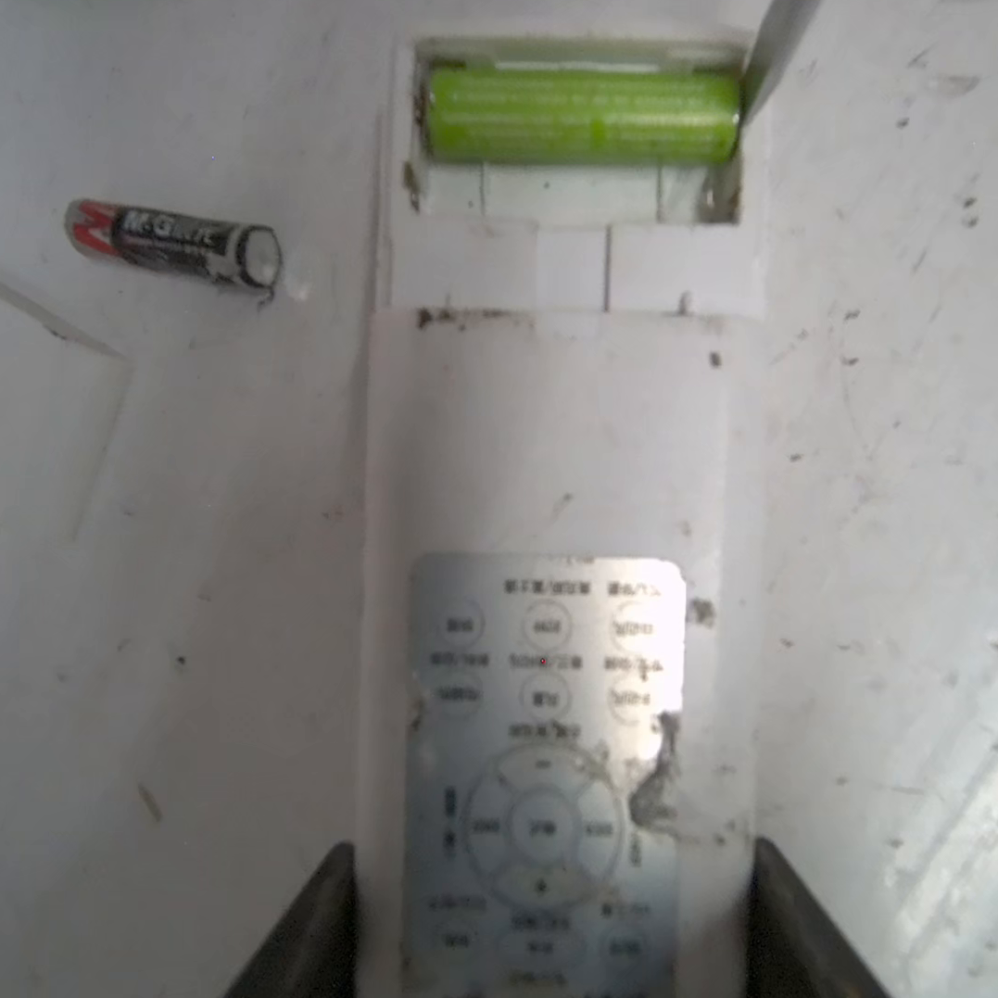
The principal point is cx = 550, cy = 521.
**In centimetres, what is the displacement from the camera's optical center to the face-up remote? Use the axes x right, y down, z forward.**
-0.1, 1.5, 7.8

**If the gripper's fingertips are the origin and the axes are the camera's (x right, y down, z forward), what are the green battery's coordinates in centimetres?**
-0.6, -10.1, -1.0

